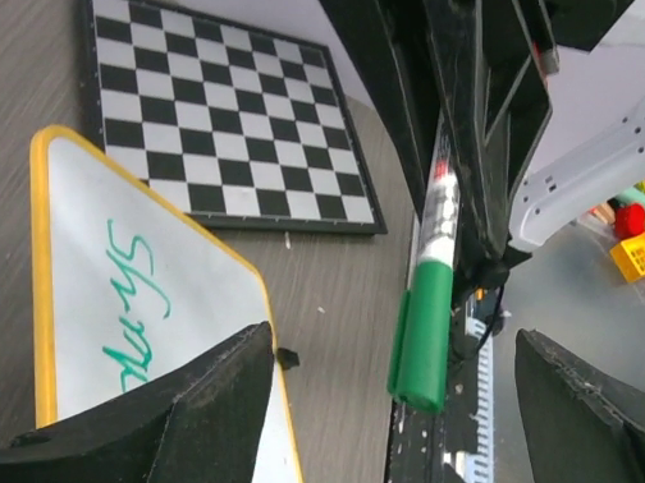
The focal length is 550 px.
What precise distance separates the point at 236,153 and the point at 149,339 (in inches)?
13.51

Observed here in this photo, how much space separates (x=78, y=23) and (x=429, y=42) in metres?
0.589

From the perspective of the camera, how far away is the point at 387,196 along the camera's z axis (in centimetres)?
72.8

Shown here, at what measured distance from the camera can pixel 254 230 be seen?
604 millimetres

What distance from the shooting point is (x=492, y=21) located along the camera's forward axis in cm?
19.0

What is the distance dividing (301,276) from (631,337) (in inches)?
21.75

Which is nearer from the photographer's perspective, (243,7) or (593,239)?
(243,7)

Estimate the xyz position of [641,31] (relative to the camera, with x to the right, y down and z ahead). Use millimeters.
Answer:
(191, -127, 313)

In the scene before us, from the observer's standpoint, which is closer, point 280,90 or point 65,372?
point 65,372

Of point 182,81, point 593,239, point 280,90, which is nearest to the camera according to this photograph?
point 182,81

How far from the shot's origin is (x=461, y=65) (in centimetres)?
17.1

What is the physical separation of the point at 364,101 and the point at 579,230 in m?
0.423

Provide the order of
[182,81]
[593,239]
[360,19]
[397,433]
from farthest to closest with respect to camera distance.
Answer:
[593,239] → [182,81] → [397,433] → [360,19]

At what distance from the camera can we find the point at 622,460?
6.8cm

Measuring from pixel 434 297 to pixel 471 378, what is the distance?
20.73 inches

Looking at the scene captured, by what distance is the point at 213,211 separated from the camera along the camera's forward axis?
57.6 cm

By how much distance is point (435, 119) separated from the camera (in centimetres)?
19.6

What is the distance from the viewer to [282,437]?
0.456 metres

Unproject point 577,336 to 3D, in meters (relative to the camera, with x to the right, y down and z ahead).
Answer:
(0.367, 0.137, 0.748)

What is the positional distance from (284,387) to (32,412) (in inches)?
7.50

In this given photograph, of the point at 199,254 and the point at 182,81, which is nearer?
the point at 199,254

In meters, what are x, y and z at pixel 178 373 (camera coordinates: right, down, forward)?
(-0.026, 0.025, 0.107)

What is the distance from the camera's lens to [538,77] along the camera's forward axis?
0.202m
